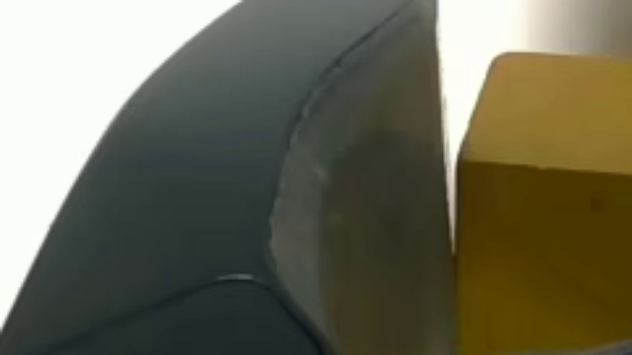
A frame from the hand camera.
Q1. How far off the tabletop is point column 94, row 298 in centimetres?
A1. 15.1

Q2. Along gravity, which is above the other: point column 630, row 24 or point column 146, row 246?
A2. point column 146, row 246

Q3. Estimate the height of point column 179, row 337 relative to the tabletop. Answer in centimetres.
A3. 15.3

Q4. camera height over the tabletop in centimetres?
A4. 21.0

